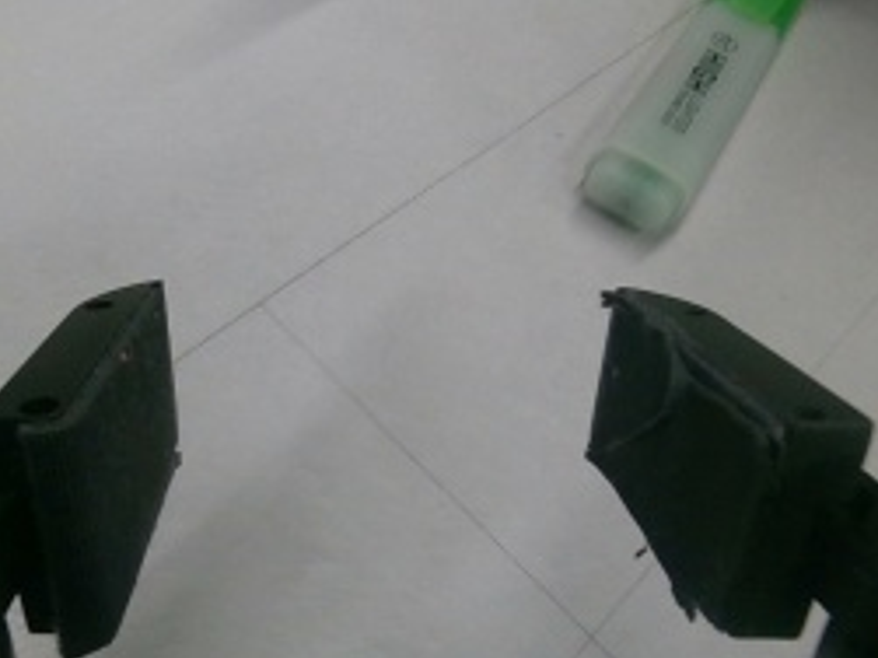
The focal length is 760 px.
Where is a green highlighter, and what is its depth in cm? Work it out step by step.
Position in the image: (652, 162)
Endpoints: (655, 74), (736, 123)
Size in pixels = √((736 − 655)² + (123 − 74)²) = 95 px
True size ≈ 2.4 cm
Depth = focal length × true size ÷ size in pixels = 760 × 2.4 ÷ 95 = 19.2 cm
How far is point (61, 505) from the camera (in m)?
0.078
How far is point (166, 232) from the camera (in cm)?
16.7
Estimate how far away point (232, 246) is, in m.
0.167
